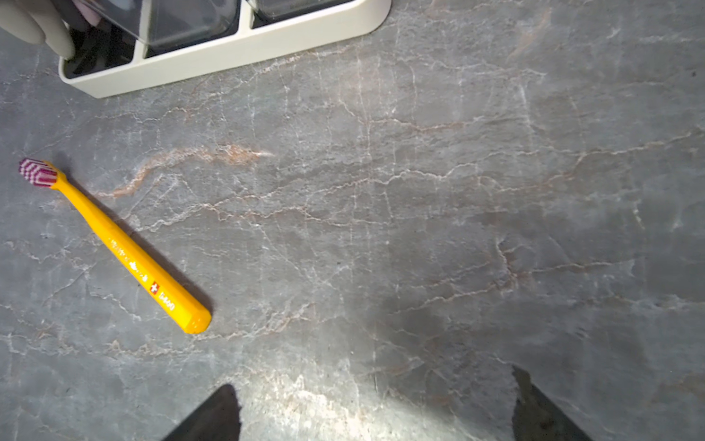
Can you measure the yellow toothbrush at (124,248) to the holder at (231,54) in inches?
I get 4.9 in.
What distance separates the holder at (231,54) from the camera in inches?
7.5 in from the camera.
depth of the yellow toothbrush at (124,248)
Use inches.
Somewhere near 7.9 in.
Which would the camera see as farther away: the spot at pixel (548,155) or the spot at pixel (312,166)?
I think the spot at pixel (312,166).
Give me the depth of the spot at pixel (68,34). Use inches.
Depth: 8.3 in.
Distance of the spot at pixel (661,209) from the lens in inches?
Maybe 4.6 in.
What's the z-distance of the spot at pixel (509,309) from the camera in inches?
5.1 in.
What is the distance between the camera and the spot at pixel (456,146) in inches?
Maybe 5.8 in.
